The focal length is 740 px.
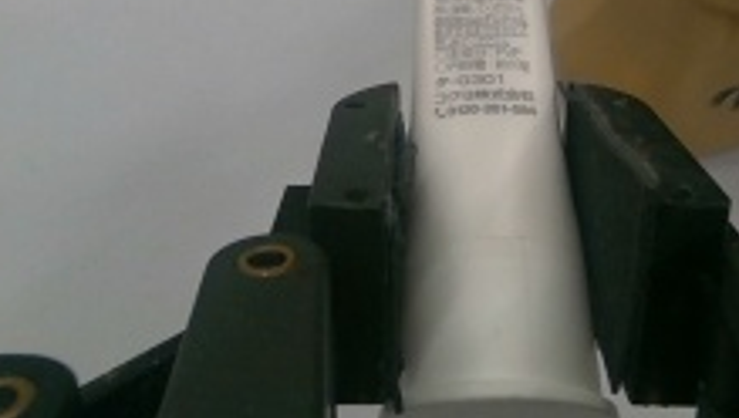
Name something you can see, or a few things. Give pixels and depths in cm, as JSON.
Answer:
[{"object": "pouch", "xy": [720, 15], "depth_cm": 16.6}, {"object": "tube", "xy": [487, 150], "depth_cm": 8.6}]

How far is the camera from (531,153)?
0.086 m

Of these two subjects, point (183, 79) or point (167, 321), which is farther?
point (183, 79)

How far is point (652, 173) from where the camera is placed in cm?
6.7

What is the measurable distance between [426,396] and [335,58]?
169 mm

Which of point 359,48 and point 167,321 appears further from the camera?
point 359,48

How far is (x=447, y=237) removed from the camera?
0.274 feet

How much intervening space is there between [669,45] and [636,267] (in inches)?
5.17

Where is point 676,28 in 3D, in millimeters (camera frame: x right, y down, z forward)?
(77, -45, 175)

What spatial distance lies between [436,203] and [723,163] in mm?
164

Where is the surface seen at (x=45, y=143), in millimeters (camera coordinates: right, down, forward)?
(-93, -19, 214)

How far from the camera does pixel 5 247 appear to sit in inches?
7.72

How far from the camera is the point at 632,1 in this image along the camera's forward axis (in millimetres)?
182

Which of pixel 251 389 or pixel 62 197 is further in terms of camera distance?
pixel 62 197

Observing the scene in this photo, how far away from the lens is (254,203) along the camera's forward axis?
20.5 cm

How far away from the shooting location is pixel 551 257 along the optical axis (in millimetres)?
80

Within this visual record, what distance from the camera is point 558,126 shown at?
90 mm
